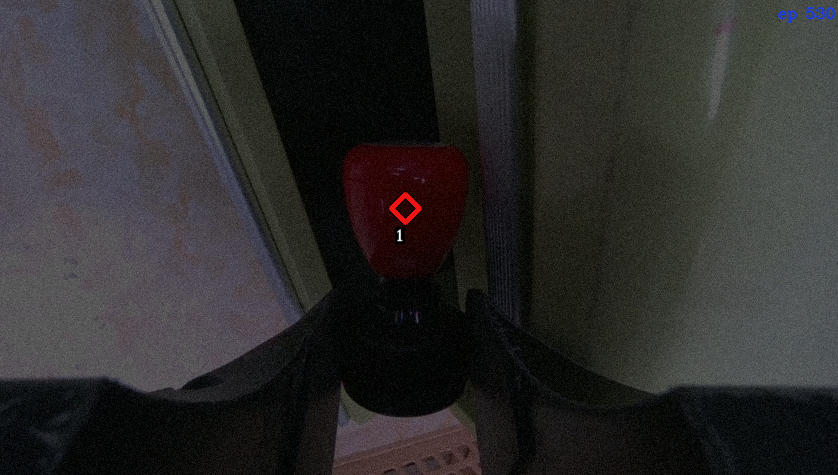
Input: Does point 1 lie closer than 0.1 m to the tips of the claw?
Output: yes
